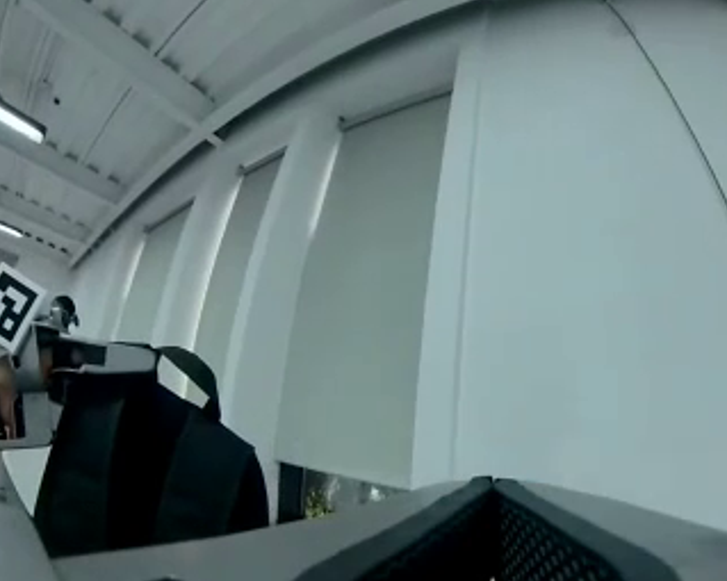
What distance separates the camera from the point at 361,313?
1.246 metres

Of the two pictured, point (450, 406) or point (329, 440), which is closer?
point (450, 406)

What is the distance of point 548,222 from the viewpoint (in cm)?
72.8

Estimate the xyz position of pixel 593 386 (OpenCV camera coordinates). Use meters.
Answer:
(0.433, 0.188, 0.543)

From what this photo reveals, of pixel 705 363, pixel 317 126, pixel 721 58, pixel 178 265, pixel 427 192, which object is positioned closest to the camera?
pixel 705 363

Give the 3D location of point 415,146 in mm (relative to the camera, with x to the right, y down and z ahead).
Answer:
(192, -603, 1406)

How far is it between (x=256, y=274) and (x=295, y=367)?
38.8 cm

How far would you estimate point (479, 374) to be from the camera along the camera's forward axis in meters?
0.715

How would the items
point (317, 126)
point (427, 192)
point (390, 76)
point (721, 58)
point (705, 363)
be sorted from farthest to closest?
point (317, 126) → point (390, 76) → point (427, 192) → point (721, 58) → point (705, 363)

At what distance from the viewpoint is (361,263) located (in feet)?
4.399

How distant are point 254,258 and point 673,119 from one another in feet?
4.969

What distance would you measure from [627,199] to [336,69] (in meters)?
1.689

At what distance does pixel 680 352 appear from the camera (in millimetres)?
446

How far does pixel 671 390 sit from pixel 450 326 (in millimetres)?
505

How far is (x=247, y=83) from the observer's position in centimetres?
205.9

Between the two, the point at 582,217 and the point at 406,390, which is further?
the point at 406,390

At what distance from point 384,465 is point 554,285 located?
724 millimetres

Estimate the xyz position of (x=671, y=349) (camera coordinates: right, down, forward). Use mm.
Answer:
(561, 108, 460)

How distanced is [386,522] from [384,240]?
4.104 ft

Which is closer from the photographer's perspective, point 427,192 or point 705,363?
point 705,363

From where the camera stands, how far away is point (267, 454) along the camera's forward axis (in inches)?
51.83

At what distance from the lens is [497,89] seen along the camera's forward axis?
3.301ft

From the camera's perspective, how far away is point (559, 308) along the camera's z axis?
2.110ft
